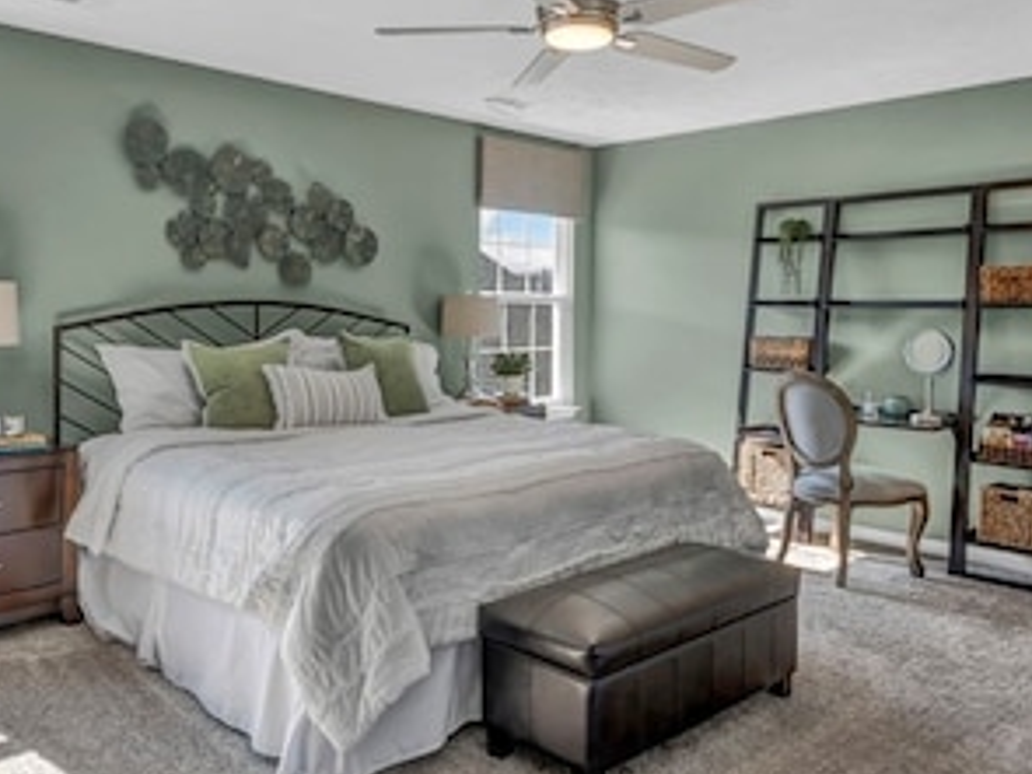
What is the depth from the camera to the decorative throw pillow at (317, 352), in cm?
493.9
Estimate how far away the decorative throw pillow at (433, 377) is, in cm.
524.6
